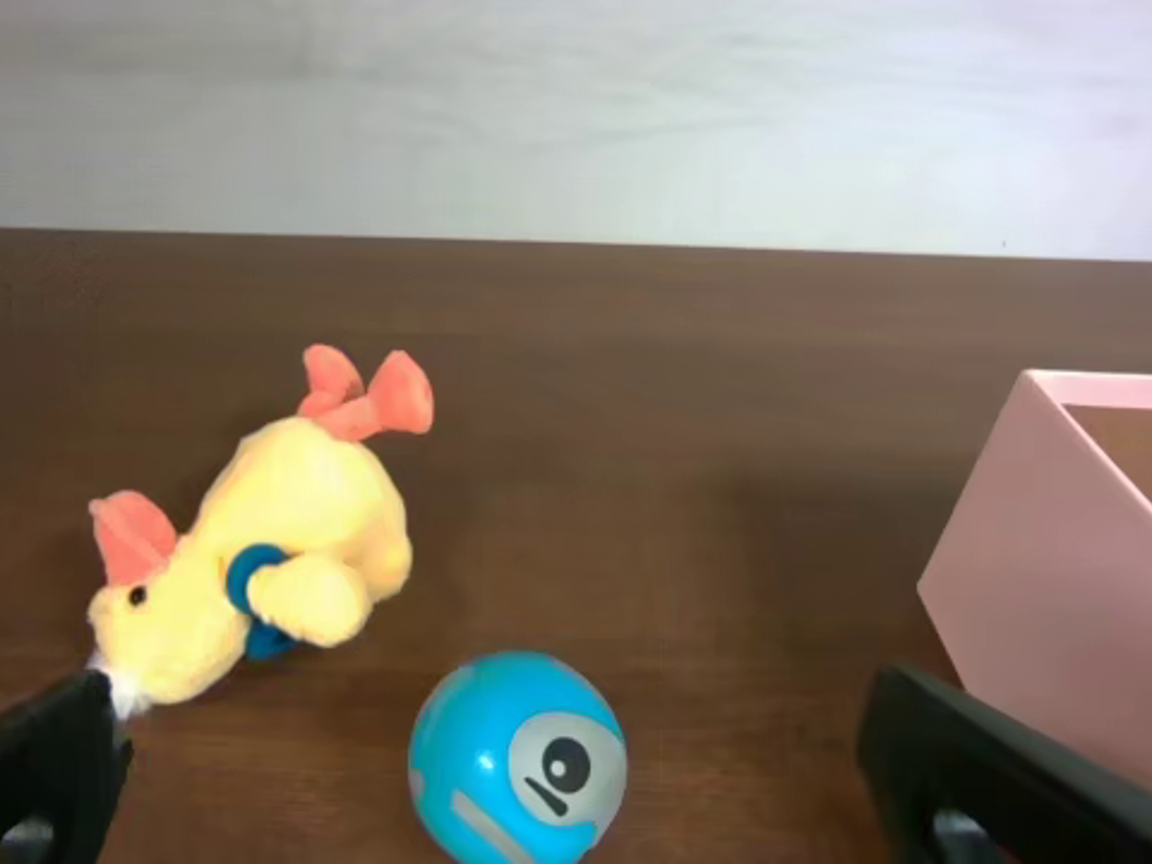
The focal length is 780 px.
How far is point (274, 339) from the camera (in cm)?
46.7
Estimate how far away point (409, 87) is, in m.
0.544
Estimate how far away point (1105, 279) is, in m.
0.563
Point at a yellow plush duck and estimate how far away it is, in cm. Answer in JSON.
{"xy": [291, 555], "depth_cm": 26.0}
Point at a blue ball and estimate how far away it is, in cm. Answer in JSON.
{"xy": [514, 766], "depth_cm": 18.6}
